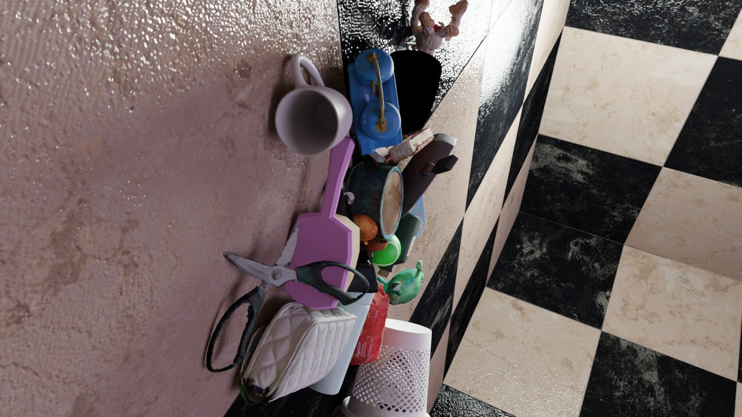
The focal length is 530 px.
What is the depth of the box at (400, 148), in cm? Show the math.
Opposite edges: (375, 161), (433, 135)
Physical size parallel to the image plane ≈ 10.1 cm
Size in pixels = √((433 - 375)² + (161 - 135)²) = 64 px
Distance = focal length · physical size / size in pixels = 530 · 10.1 / 64 = 83.6 cm
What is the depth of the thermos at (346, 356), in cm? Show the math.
Opposite edges: (366, 293), (329, 394)
Physical size parallel to the image plane ≈ 18.5 cm
Size in pixels = √((366 - 329)² + (394 - 293)²) = 108 px
Distance = focal length · physical size / size in pixels = 530 · 18.5 / 108 = 90.8 cm
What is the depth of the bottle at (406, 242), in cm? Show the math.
Opposite edges: (414, 215), (386, 276)
Physical size parallel to the image plane ≈ 13.2 cm
Size in pixels = √((414 - 386)² + (276 - 215)²) = 67 px
Distance = focal length · physical size / size in pixels = 530 · 13.2 / 67 = 104.4 cm
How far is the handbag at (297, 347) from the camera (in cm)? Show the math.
Opposite edges: (311, 308), (256, 404)
Physical size parallel to the image plane ≈ 15.8 cm
Size in pixels = √((311 - 256)² + (404 - 308)²) = 111 px
Distance = focal length · physical size / size in pixels = 530 · 15.8 / 111 = 75.4 cm
